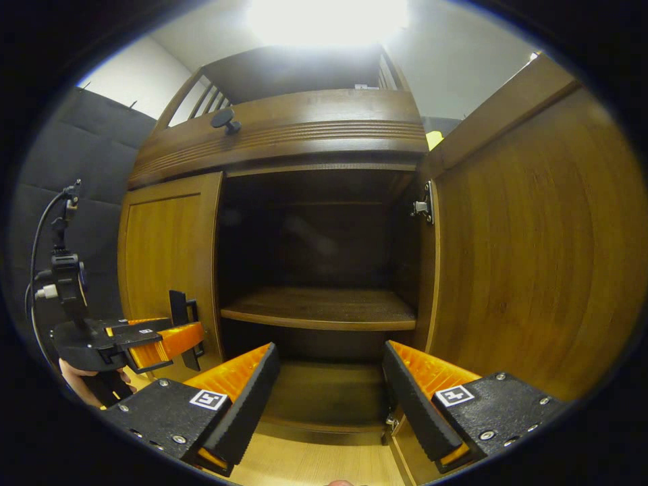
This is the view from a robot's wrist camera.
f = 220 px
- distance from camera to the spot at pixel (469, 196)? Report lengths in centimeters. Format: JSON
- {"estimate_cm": 14.0}
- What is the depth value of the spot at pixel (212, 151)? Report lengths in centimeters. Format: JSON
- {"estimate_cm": 27.4}
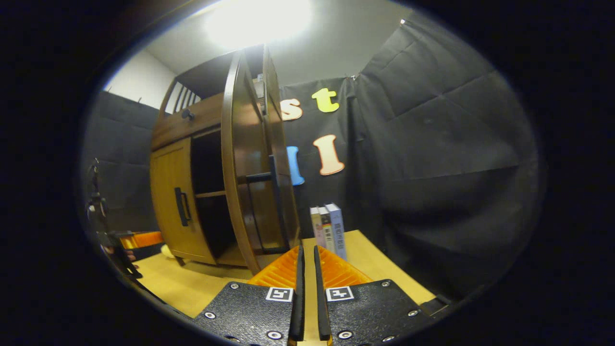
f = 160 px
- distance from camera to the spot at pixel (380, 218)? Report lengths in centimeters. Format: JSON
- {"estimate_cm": 85.2}
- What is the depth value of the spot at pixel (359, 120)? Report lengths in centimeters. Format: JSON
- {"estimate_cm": 95.3}
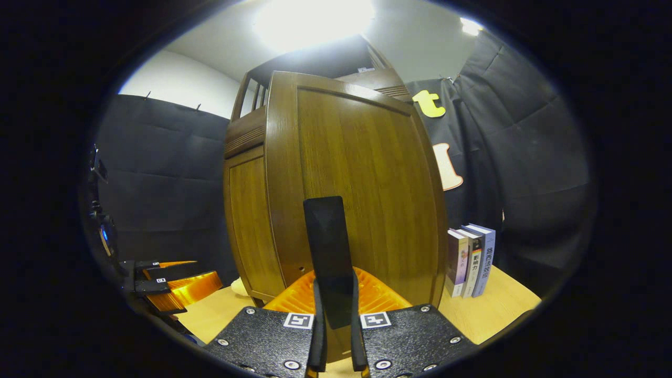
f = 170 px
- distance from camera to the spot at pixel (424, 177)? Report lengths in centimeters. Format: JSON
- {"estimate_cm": 24.9}
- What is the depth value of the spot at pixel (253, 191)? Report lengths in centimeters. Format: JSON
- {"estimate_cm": 38.5}
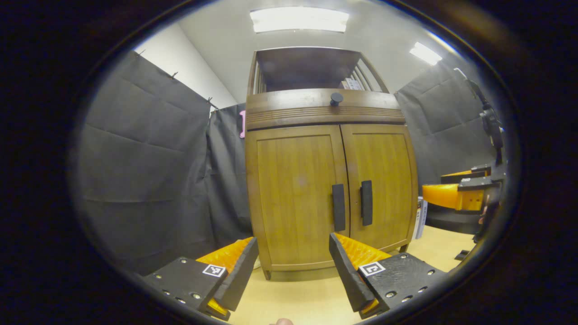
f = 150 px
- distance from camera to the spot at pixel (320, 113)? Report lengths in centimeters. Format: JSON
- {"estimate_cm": 34.2}
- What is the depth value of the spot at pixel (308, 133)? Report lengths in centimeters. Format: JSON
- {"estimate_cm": 33.1}
